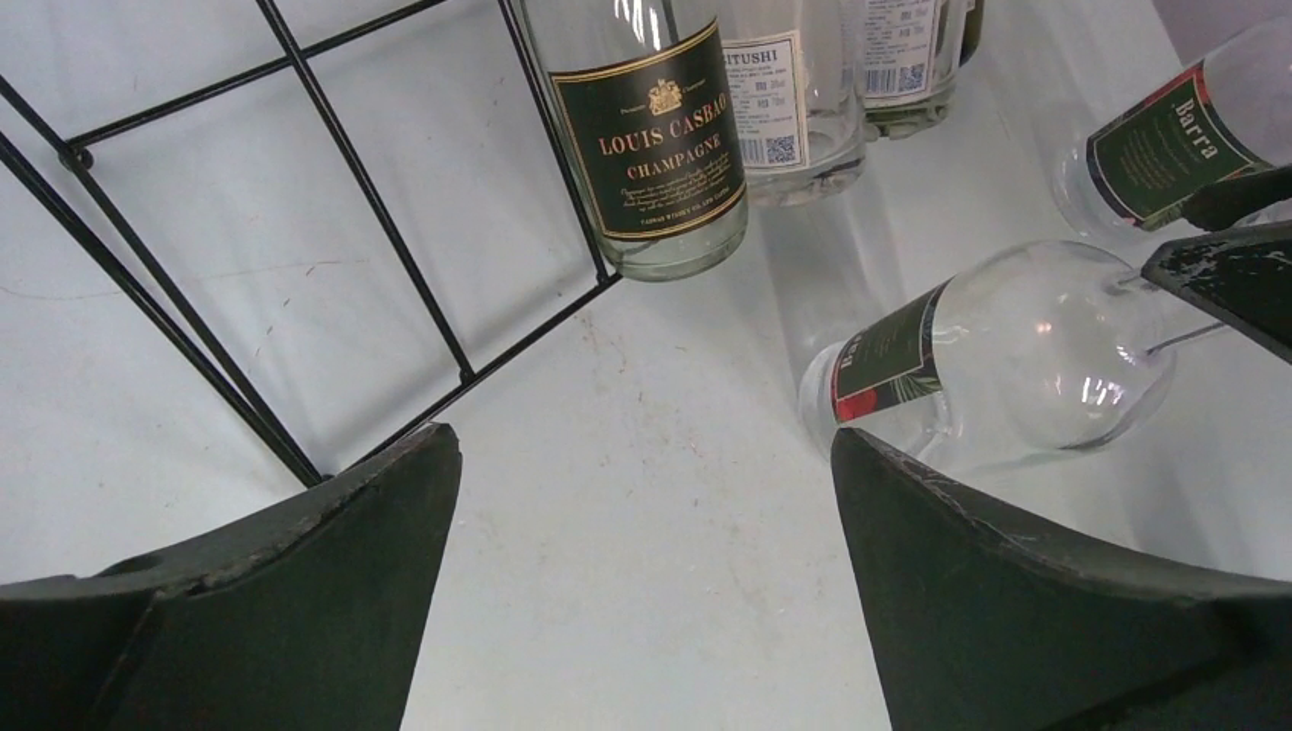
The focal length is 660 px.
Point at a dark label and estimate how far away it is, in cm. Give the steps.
Pixel: (648, 114)
Opposite edges: (636, 60), (691, 228)
Size in pixels = √((691 − 636)² + (228 − 60)²) = 177 px
Actual size ≈ 7.7 cm
Depth = focal length × actual size ÷ size in pixels = 660 × 7.7 ÷ 177 = 28.7 cm
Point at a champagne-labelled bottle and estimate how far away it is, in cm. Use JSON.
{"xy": [630, 61], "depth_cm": 25.7}
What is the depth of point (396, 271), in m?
0.331
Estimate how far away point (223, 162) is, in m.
0.321
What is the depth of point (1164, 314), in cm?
23.8
